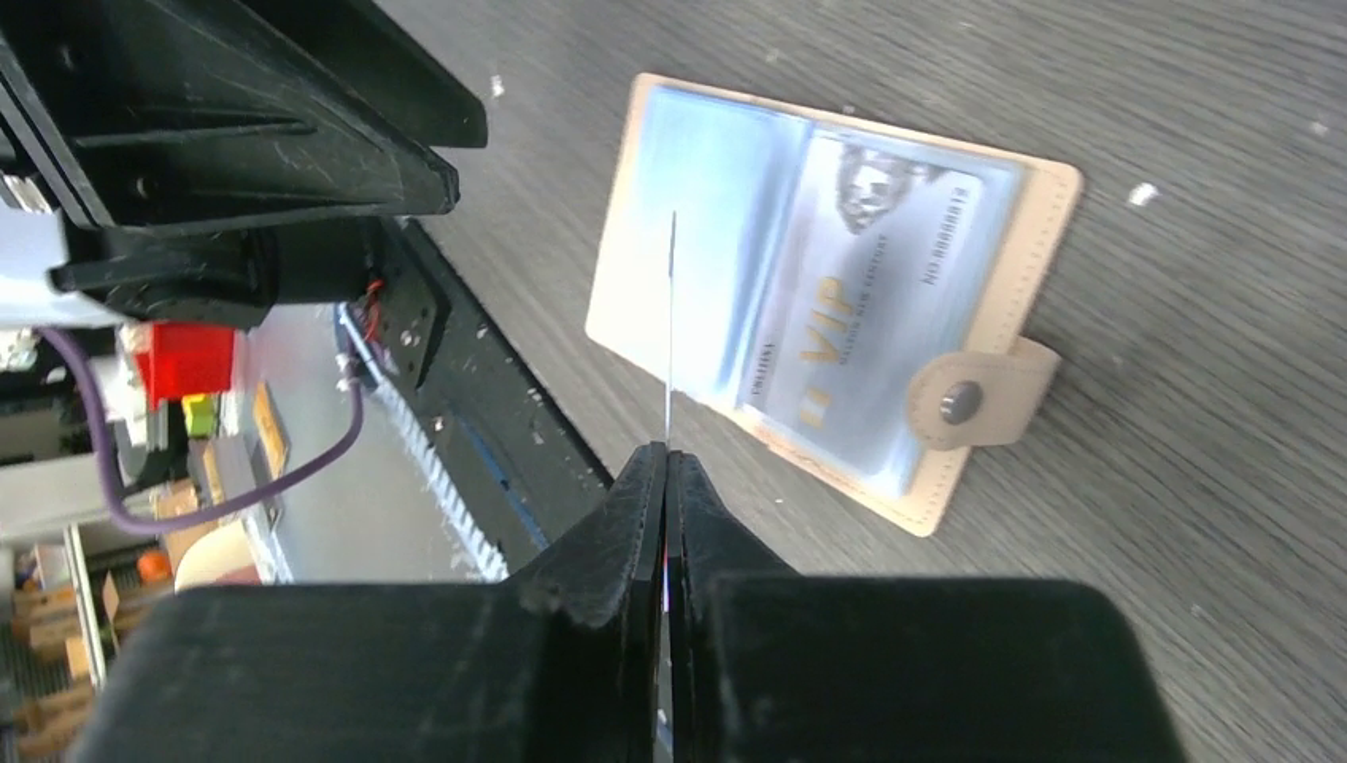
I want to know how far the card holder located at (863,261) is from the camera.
0.192 metres

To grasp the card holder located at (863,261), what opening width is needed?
0.103 metres

